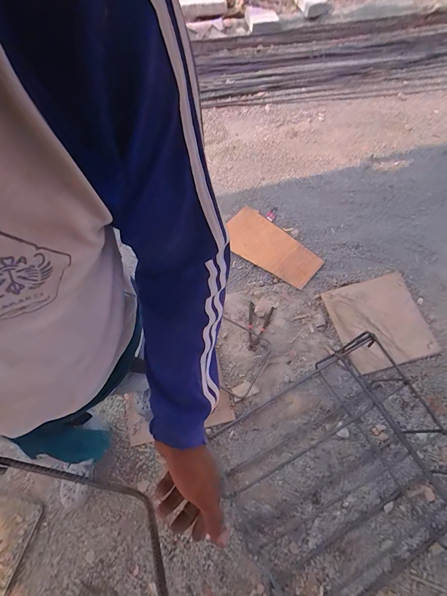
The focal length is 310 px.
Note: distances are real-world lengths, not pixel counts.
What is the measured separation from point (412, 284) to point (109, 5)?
1703mm

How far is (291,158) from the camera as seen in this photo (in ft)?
5.644

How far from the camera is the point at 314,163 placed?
1.797 metres

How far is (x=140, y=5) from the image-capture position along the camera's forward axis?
0.134 metres

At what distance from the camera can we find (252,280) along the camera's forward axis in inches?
58.28

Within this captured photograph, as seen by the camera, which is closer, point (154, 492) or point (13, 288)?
point (13, 288)

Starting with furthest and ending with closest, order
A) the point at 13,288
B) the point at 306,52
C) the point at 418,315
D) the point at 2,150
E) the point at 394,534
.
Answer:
the point at 306,52
the point at 418,315
the point at 394,534
the point at 13,288
the point at 2,150

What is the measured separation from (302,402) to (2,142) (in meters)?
1.291

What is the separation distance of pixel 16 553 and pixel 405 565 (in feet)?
4.252

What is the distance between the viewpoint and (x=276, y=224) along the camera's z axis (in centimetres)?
161.5

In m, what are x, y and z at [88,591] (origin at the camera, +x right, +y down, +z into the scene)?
(-0.434, 0.943, 0.998)

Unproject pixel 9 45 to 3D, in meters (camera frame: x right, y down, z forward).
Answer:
(-0.081, -0.095, 0.117)

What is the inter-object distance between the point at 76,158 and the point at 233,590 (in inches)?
52.45

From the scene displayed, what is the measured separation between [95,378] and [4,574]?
1.158 metres

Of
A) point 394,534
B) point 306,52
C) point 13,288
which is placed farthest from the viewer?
point 306,52

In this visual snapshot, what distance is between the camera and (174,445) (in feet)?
1.149

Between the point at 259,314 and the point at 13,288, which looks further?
the point at 259,314

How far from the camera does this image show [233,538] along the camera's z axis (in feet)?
3.476

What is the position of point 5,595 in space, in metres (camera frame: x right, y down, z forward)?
(-0.687, 0.936, 0.976)

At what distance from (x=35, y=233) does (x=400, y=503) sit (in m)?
1.421

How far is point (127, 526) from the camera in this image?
1.065 meters

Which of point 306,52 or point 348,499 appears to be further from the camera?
point 306,52

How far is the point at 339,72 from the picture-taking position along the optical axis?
2.318 m
